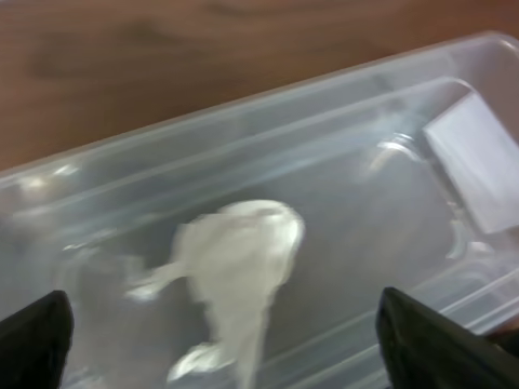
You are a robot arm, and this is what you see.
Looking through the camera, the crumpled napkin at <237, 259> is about 229 mm away.
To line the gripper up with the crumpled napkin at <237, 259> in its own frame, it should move 12 mm to the right and 64 mm down.
